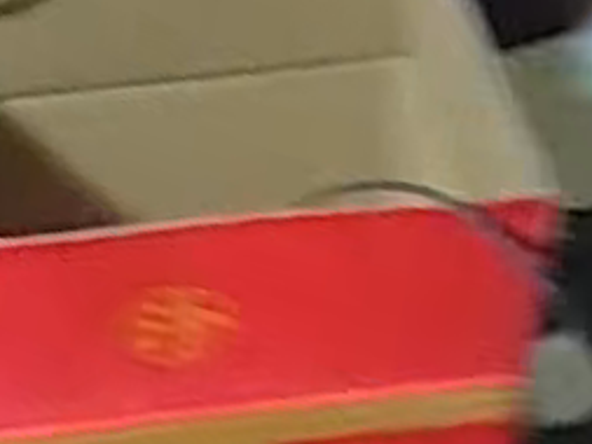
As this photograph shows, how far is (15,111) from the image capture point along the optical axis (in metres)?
1.054

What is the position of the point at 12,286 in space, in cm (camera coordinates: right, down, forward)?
(-14.8, 3.4, 84.0)

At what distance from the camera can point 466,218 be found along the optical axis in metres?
0.783

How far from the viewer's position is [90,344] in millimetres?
844

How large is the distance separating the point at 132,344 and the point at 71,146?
274 mm

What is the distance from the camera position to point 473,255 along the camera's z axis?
30.60 inches

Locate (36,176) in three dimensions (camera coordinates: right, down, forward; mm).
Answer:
(-175, -31, 1082)

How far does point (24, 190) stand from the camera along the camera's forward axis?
42.60 inches

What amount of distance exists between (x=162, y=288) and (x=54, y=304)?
6.5 cm

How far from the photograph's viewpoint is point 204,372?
2.758 feet

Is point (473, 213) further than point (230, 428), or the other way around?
point (230, 428)

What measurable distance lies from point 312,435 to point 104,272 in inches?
6.23

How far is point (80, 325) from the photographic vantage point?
84.0cm

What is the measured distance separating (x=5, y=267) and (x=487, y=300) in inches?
9.72

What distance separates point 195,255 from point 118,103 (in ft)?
0.977

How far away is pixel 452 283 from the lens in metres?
0.782

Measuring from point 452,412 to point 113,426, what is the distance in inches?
7.32

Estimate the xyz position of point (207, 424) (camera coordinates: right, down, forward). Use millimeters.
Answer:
(-48, 110, 881)

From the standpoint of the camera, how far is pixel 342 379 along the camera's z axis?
2.735 feet
